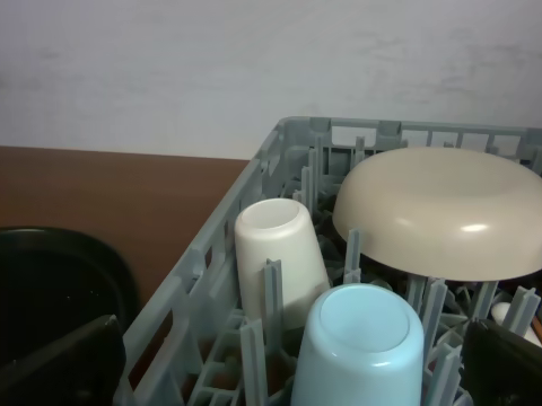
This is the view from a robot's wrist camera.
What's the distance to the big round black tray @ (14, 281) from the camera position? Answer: 0.367 m
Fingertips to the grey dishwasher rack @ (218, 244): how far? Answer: 0.192 m
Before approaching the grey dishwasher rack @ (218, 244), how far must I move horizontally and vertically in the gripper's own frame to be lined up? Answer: left by 0.058 m, down by 0.074 m
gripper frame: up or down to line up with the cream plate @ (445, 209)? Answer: down
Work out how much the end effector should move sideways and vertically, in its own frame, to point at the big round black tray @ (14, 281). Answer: left by 0.285 m, down by 0.155 m
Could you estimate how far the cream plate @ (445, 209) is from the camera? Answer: 0.287 m
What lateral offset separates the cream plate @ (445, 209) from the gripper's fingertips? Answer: right by 0.118 m
